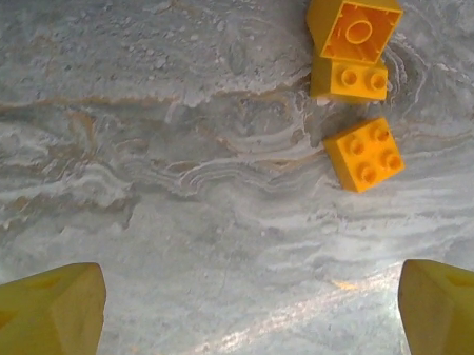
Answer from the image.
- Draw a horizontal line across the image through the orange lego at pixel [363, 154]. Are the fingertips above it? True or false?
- False.
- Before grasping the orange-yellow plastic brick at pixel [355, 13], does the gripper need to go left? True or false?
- false
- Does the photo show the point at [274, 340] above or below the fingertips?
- In the photo, the point at [274, 340] is below the fingertips.
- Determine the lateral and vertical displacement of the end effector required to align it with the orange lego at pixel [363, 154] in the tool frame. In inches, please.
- The gripper should go 2.4 inches to the right and 1.4 inches down.
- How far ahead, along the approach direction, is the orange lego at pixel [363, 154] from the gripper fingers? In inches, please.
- Looks like 4.9 inches.
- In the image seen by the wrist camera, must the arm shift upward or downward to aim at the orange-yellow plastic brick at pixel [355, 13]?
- It's up.
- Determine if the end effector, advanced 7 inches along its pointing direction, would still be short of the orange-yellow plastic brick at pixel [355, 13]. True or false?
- false
